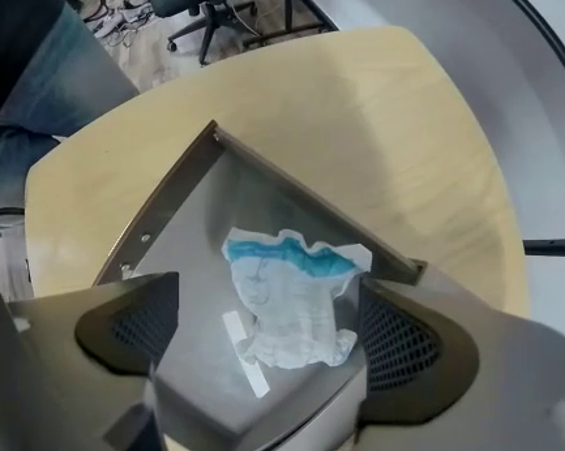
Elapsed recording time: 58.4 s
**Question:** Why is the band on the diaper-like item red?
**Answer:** It isn't red; it's blue.

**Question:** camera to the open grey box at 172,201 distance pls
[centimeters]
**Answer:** 13.9 centimetres

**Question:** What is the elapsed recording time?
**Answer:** The elapsed recording time is 58.4 s.

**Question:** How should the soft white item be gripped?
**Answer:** Pinch it gently by a raised fold or edge and lift slowly so it doesn't tear.

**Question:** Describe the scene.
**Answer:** A gripper's two jaws reach over a table where a grey tray holds a white item that looks like a diaper. A person in jeans is at the left edge, and a wheeled office chair and some cables are in the background.

